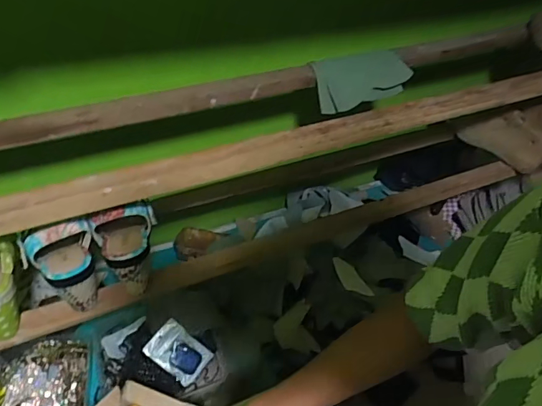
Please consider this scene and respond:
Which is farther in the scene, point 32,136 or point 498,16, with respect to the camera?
point 498,16

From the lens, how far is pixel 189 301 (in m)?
0.86

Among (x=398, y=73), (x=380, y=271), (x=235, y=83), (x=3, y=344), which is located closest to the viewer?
(x=3, y=344)

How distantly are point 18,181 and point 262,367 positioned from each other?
0.55 m

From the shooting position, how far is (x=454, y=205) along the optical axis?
3.854 ft

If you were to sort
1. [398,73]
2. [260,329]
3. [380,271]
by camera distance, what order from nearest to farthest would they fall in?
[398,73] → [260,329] → [380,271]

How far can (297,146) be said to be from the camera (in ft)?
1.99

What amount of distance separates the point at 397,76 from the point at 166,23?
401mm

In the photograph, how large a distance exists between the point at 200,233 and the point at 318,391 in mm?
614

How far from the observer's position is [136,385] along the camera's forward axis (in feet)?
1.76

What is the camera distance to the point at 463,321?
382 mm

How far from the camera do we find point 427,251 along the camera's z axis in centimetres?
106.8

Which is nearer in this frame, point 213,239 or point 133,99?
point 133,99

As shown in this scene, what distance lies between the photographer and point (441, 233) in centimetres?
116.5

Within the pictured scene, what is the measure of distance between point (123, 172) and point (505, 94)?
0.62m

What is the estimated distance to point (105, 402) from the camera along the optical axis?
0.53 meters

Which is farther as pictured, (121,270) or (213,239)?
(213,239)

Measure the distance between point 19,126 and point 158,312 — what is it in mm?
406

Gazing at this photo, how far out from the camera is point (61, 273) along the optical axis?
0.55 meters

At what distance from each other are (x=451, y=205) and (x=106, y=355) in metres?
0.88

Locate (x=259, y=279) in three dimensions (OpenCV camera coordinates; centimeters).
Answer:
(-2.3, 15.2, 89.9)

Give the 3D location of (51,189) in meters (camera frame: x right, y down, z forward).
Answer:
(-0.242, -0.015, 0.501)

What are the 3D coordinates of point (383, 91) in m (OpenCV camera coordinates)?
(0.195, -0.194, 0.791)
